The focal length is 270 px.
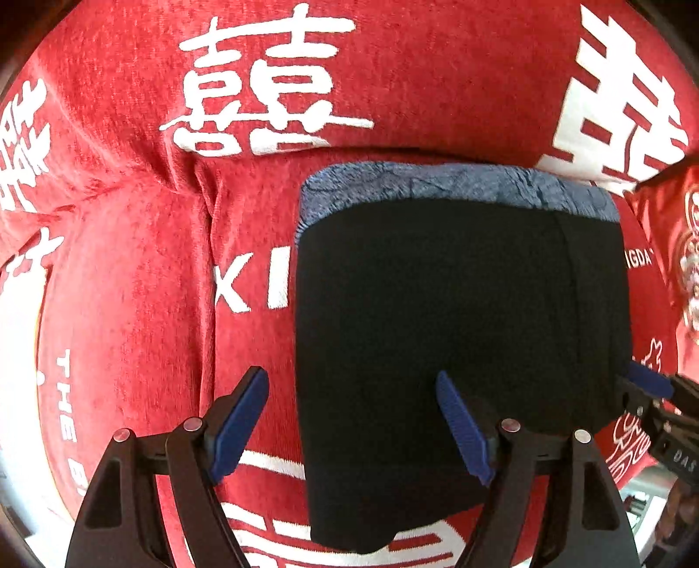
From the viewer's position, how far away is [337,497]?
0.099m

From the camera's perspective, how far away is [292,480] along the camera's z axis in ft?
0.516

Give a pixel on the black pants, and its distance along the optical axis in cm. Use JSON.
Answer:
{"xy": [459, 328], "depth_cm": 11.5}

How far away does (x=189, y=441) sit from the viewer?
61mm

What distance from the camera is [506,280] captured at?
0.119 m

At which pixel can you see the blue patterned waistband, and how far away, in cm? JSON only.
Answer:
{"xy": [437, 184], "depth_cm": 12.8}

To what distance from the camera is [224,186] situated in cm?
23.2

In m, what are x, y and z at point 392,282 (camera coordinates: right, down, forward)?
(0.019, -0.007, 0.121)

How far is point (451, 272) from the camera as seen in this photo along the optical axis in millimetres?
120

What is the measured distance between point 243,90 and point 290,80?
0.128 feet

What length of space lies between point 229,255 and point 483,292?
0.202 meters

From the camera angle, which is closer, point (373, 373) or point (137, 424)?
point (373, 373)

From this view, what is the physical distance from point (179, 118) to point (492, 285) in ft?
0.861

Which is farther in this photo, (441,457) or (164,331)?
(164,331)

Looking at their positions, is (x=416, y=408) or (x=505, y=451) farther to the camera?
(x=416, y=408)

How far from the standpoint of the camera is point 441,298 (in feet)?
0.387

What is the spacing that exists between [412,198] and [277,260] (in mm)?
121

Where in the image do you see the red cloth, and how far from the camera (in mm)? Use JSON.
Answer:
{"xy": [130, 284], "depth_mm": 195}

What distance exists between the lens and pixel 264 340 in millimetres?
191

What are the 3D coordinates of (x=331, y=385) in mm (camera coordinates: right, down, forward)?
(-8, 38, 114)
